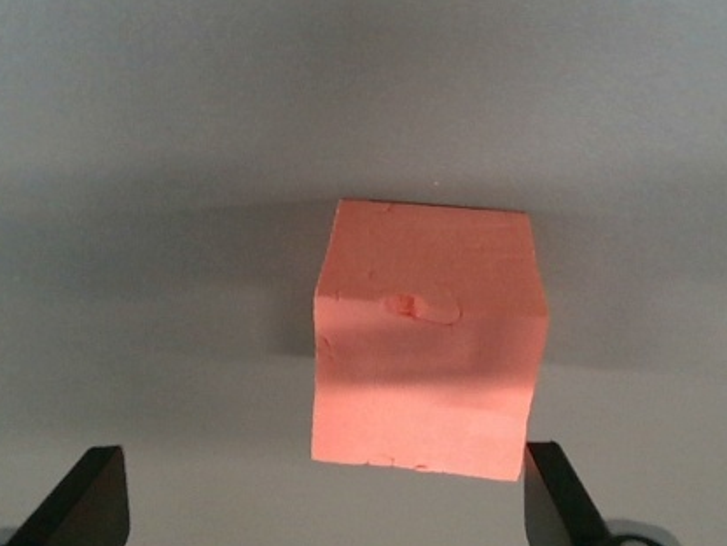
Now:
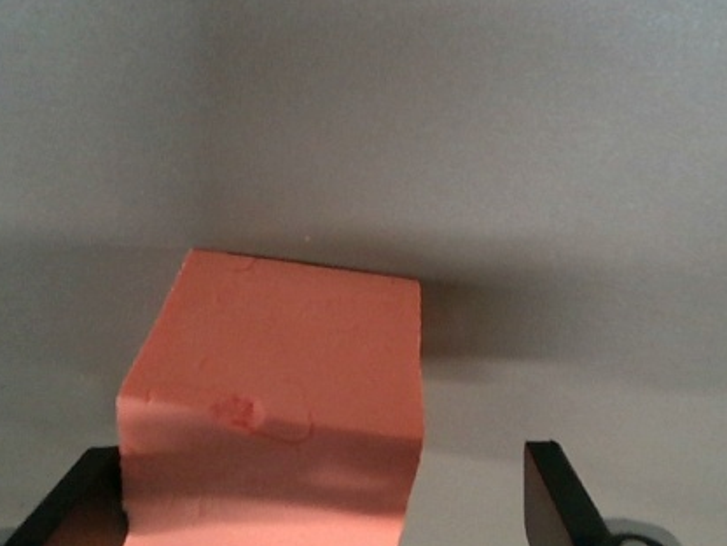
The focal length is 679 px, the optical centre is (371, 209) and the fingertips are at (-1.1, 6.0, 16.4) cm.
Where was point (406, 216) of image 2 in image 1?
[516, 158]
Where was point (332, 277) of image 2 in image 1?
[457, 213]
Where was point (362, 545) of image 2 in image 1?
[501, 409]
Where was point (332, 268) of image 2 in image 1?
[455, 207]
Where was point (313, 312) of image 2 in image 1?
[447, 237]
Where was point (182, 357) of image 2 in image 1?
[357, 270]
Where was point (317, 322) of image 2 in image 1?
[452, 244]
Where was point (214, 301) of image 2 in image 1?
[368, 233]
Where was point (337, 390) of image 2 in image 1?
[478, 287]
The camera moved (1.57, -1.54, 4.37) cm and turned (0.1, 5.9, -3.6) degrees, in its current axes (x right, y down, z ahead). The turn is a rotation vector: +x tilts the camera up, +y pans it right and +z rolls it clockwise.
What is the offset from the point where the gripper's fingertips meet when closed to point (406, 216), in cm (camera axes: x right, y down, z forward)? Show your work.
Match in image 1: (516, 158)
Lens distortion: small
Corrected for the turn = (516, 158) rotated by (-0.1, -5.9, 3.6) degrees = (447, 167)
Shift in y = 167 − 216 = -49 px
Pixels from centre = 167 − 209 = -42 px
Depth = (focal length × move down − pixels from centre × move ahead) / shift = (679 × (-1.54) − (-42) × 4.37) / (-49) = (-1045.66 − (-183.54)) / (-49) = -862.12 / (-49) = 17.6 cm
Right of the camera = (x − centre x) × depth / focal length = (406 − 371) × 17.6 / 679 = 0.9 cm
Down from the camera = (y − centre y) × depth / focal length = (216 − 209) × 17.6 / 679 = 0.2 cm
From the fingertips = (right, down, depth) − fingertips = (0.9, 0.2, 17.6) − (-1.1, 6.0, 16.4) = (2.0, -5.8, 1.2) cm
Between the fingers? no
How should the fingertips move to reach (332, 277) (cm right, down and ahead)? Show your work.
Match in image 1: (457, 213)
Lens distortion: small
Corrected for the turn = (457, 213) rotated by (-0.1, -5.9, 3.6) degrees = (386, 217)
Shift in y = 217 − 277 = -60 px
Pixels from centre = 217 − 209 = 8 px
Depth = (focal length × move down − pixels from centre × move ahead) / shift = (679 × (-1.54) − 8 × 4.37) / (-60) = (-1045.66 − 34.96) / (-60) = -1080.62 / (-60) = 18.0 cm
Right of the camera = (x − centre x) × depth / focal length = (332 − 371) × 18.0 / 679 = -1.0 cm
Down from the camera = (y − centre y) × depth / focal length = (277 − 209) × 18.0 / 679 = 1.8 cm
From the fingertips = (right, down, depth) − fingertips = (-1.0, 1.8, 18.0) − (-1.1, 6.0, 16.4) = (0.1, -4.2, 1.6) cm
Between the fingers? no
